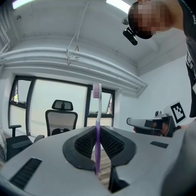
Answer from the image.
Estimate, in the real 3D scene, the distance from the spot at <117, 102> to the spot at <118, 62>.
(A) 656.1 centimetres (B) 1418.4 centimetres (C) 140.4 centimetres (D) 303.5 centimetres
C
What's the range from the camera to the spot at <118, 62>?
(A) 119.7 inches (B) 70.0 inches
B
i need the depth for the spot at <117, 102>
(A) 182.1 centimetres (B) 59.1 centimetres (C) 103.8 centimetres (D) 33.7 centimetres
A
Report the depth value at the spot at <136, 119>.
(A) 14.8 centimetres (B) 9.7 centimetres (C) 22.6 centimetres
A
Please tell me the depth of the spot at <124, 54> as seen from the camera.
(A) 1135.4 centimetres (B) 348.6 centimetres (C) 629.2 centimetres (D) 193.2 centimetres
D
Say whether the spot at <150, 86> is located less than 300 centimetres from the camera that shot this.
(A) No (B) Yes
B
